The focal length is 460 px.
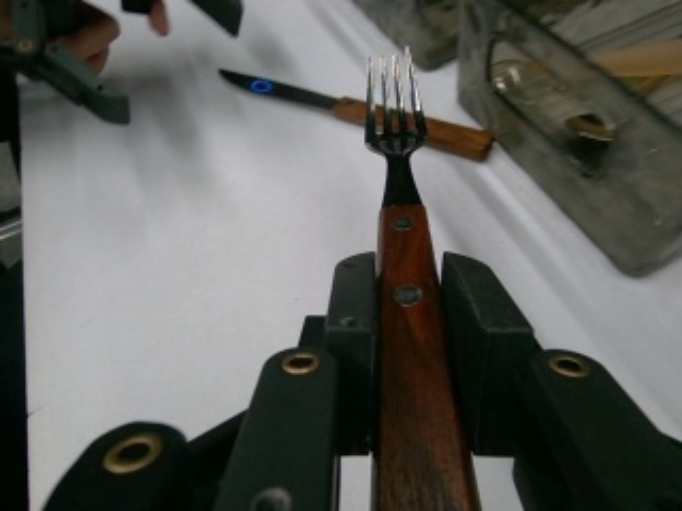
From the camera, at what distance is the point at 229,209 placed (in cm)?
26.1

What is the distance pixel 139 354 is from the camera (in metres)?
0.220

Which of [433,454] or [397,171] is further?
[397,171]

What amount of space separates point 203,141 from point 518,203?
19.5 centimetres

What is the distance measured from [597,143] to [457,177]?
78 millimetres

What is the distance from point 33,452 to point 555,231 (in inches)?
9.94

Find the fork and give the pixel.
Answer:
(397, 118)

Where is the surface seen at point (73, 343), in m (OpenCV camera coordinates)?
(-0.130, 0.043, 0.231)

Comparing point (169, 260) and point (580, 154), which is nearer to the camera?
point (580, 154)

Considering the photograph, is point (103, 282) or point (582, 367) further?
point (103, 282)

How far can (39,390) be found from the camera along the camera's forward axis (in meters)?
0.219

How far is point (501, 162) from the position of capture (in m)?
0.244

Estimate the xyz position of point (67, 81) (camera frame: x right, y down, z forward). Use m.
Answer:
(-0.131, -0.083, 0.226)

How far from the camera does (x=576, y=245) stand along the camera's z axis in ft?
0.686

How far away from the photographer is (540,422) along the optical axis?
6.0 cm

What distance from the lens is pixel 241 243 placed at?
24.6cm

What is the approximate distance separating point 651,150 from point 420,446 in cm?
14.4

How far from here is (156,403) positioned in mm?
205
